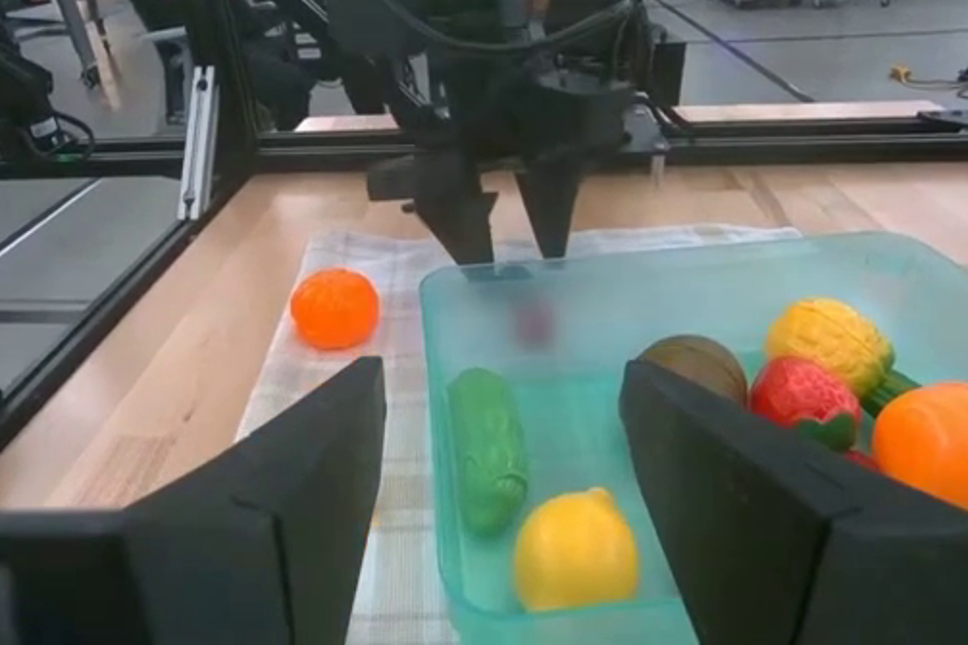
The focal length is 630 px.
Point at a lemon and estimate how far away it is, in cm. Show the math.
Location: (576, 543)
Edge pixels: (513, 559), (631, 540)
Size in pixels = sqrt((631 - 513)**2 + (559 - 540)**2) = 120 px
Real size ~ 4.1 cm
Distance from the camera = focal length * real size / size in pixels = 630 * 4.1 / 120 = 21.5 cm
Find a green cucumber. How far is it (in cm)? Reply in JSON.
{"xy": [485, 447], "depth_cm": 26.7}
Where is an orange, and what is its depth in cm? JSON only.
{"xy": [965, 441], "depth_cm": 22.9}
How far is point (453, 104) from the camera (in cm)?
37.5
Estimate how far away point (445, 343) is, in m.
0.327
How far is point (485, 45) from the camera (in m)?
0.337
